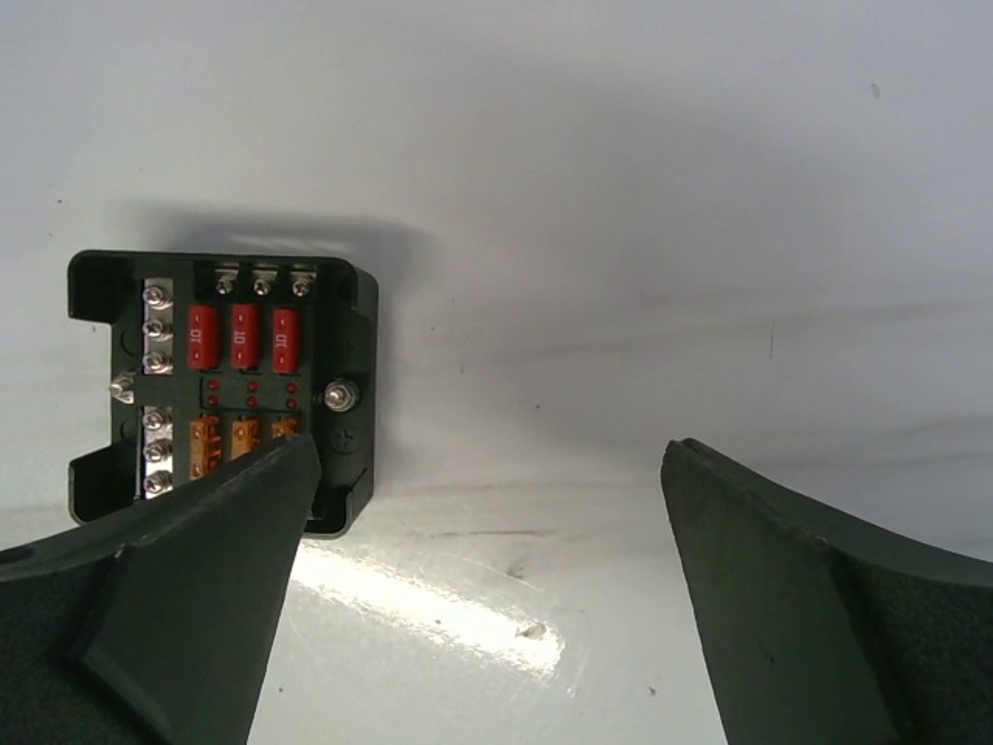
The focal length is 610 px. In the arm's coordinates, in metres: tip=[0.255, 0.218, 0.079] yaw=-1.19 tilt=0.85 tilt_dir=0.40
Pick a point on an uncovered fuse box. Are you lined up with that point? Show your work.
Uncovered fuse box: at (239, 353)
Spot straight below the gripper: (490, 422)
Offset right in the image ≈ -0.072 m
Offset up in the image ≈ 0.024 m
Image right, in the arm's axes = (cos(yaw), sin(yaw)) = (cos(-1.19), sin(-1.19)) = (0.372, -0.928)
Image up, in the arm's axes = (-sin(yaw), cos(yaw)) = (0.928, 0.372)
Move = offset right * image right + offset up * image up = -0.072 * (0.372, -0.928) + 0.024 * (0.928, 0.372) = (-0.005, 0.076) m
New position = tip + move = (0.255, 0.218) + (-0.005, 0.076) = (0.250, 0.294) m
Length of the move = sqrt((-0.005)^2 + 0.076^2) = 0.076 m
Lined up (within 0.02 m)? 0.076 >= 0.02, so no
